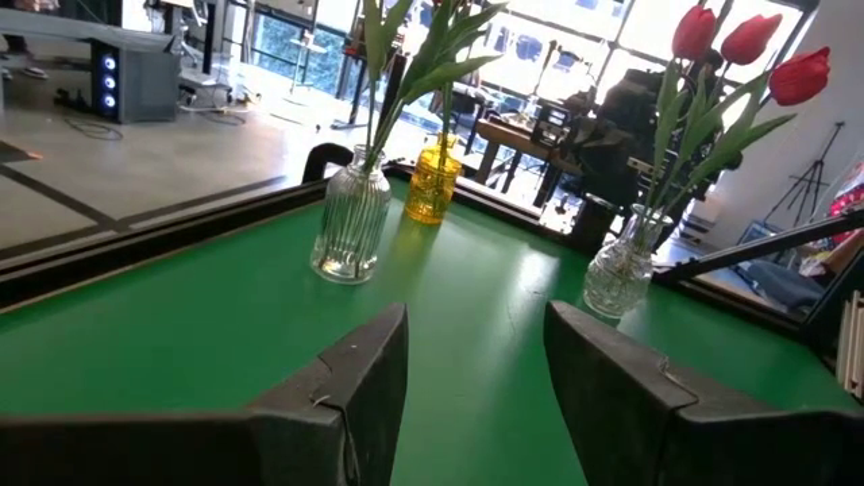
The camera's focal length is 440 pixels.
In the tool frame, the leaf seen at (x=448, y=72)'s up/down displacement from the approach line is 0.07 meters up.
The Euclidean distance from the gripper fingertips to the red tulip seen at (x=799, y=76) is 0.43 meters.
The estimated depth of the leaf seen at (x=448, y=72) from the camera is 0.38 meters.
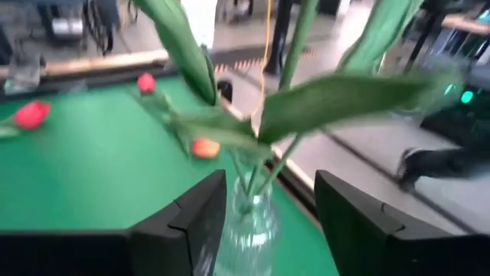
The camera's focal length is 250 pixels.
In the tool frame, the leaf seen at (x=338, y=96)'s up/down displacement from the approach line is 0.03 meters up.
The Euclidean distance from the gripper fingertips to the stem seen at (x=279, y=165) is 0.07 meters.
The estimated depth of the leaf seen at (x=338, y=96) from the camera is 0.11 meters.
